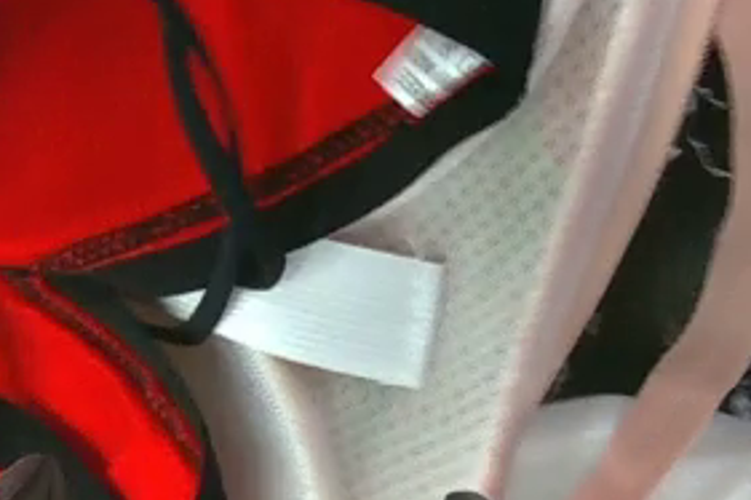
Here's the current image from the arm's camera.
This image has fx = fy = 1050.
1. What's the camera depth reading for the white label near [431, 65]?
Approx. 6.8 in.
2. will need to grip the white label near [431, 65], how wide is it
Approx. 0.5 in.
